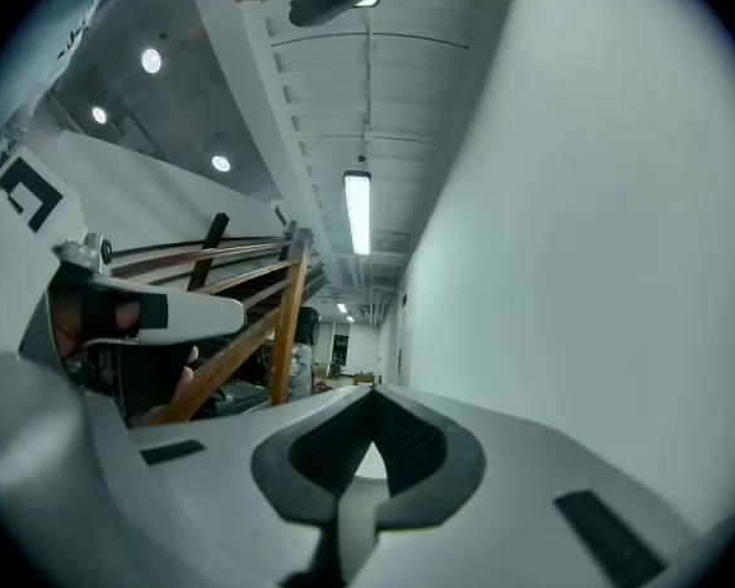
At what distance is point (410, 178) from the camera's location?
126.4cm

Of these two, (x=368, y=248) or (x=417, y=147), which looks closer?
(x=417, y=147)

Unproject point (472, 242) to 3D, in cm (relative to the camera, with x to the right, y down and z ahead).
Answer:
(40.4, -20.1, 67.8)

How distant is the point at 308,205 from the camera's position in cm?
143.2

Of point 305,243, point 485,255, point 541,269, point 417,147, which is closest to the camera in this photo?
point 541,269

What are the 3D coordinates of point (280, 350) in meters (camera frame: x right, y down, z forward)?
(-0.668, 0.430, 1.384)

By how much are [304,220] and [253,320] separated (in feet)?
3.034

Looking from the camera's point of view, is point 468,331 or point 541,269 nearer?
point 541,269

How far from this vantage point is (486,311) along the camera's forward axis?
56.6cm

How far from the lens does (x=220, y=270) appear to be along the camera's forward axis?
6.138ft

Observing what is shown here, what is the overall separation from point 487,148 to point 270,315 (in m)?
1.582

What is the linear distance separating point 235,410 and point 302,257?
120.3 centimetres

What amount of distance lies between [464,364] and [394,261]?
5.067 ft

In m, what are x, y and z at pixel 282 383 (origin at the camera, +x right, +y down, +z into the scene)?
(-0.646, 0.677, 1.331)

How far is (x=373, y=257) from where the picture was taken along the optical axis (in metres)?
2.058

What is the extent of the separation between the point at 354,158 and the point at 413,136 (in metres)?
0.417

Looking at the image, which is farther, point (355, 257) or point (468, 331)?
point (355, 257)

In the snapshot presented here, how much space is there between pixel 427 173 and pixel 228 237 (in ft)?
7.157

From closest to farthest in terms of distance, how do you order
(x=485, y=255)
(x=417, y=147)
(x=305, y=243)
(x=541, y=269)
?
1. (x=541, y=269)
2. (x=485, y=255)
3. (x=417, y=147)
4. (x=305, y=243)

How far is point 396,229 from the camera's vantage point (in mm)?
1816

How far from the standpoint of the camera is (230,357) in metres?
0.992

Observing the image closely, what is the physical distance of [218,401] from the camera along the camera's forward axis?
791 mm

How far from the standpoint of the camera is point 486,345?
546mm
